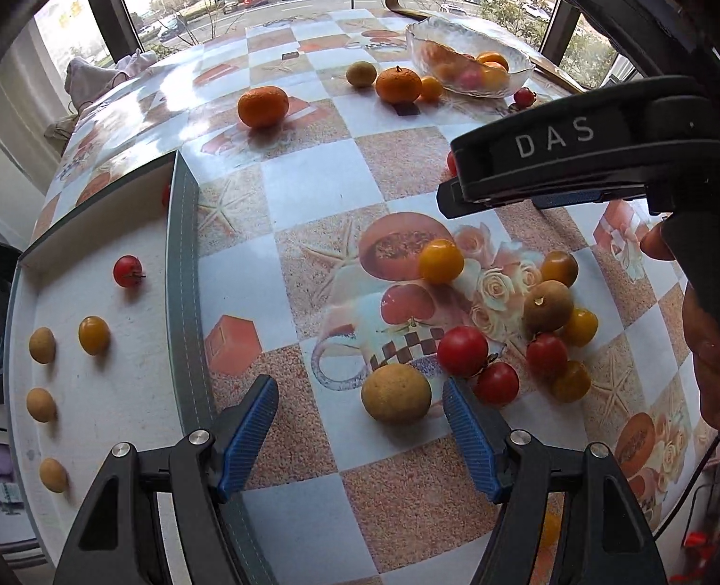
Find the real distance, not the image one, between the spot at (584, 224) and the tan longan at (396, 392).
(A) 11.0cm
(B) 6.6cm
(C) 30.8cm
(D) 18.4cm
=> (D)
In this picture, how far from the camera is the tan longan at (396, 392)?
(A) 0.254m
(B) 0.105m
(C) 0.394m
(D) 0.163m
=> (B)
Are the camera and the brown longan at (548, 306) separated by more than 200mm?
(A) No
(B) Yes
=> (A)
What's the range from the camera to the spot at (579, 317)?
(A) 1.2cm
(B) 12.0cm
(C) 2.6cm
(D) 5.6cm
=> (B)
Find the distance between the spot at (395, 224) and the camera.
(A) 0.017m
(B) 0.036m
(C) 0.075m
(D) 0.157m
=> (D)
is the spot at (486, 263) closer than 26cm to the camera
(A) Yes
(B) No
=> (A)
